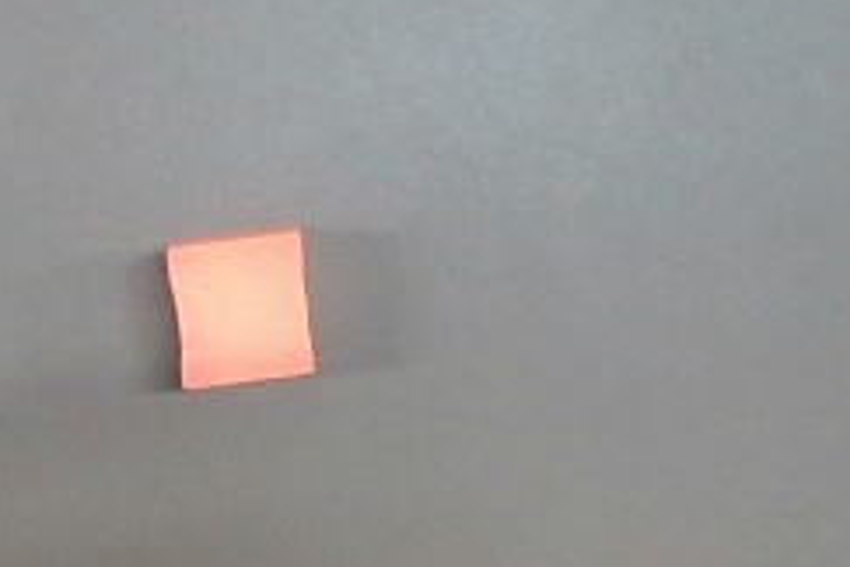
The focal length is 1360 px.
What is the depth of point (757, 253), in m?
0.65
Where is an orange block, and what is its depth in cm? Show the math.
Pixel: (239, 285)
Opposite edges: (234, 240), (249, 379)
Apparent size = √((249 − 234)² + (379 − 240)²) = 140 px
Actual size ≈ 6.2 cm
Distance = focal length × actual size / apparent size = 1360 × 6.2 / 140 = 60.2 cm
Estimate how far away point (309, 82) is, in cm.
63.3
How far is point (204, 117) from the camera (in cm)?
63.6
